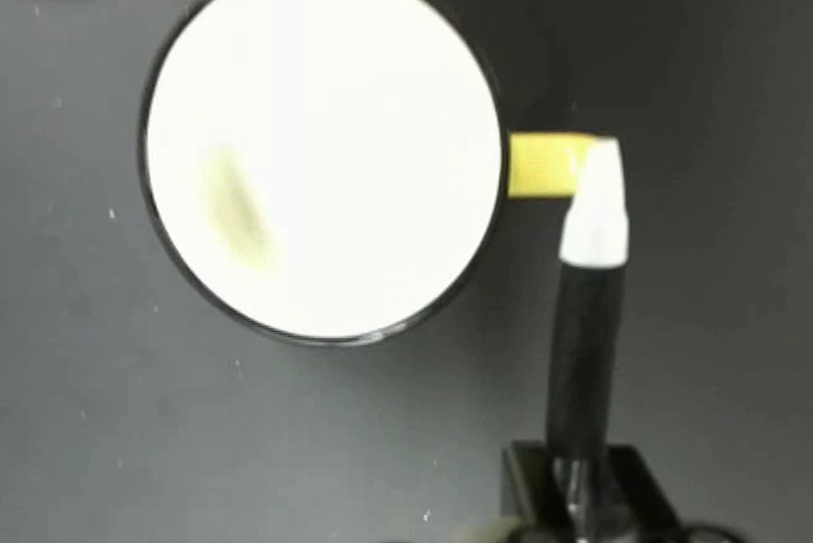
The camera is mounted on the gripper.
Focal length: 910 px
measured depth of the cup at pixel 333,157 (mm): 233
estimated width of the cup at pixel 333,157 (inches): 3.7
